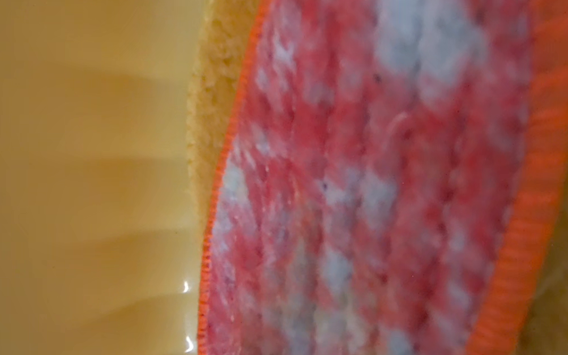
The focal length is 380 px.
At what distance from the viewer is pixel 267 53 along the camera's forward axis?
8.4 centimetres

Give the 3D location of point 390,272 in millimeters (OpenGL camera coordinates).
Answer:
(19, -16, -66)

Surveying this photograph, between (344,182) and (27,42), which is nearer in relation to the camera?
(344,182)

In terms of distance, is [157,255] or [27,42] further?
[157,255]

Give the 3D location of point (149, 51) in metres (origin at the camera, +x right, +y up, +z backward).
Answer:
(-0.037, 0.032, -0.112)

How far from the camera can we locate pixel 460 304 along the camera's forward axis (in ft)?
0.19

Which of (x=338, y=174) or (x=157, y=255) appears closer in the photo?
(x=338, y=174)

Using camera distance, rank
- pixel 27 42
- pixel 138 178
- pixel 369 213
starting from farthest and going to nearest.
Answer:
pixel 138 178 → pixel 27 42 → pixel 369 213

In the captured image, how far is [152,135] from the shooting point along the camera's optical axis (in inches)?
4.57

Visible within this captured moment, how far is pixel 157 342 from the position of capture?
12.7 cm

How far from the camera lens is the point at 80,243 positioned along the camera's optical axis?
108 mm

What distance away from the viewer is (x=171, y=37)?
0.11 m

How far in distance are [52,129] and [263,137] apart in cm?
5.4

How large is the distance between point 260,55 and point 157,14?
4.2 cm

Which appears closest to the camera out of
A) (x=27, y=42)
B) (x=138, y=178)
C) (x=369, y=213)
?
(x=369, y=213)

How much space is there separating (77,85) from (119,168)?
0.073ft

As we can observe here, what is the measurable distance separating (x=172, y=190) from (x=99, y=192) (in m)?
0.02

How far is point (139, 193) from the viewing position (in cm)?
11.7

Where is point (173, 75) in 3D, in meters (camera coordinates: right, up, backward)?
(-0.031, 0.026, -0.114)

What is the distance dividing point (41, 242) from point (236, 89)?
62mm

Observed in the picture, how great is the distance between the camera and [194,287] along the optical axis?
0.13 m

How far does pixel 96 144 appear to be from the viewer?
4.25 inches
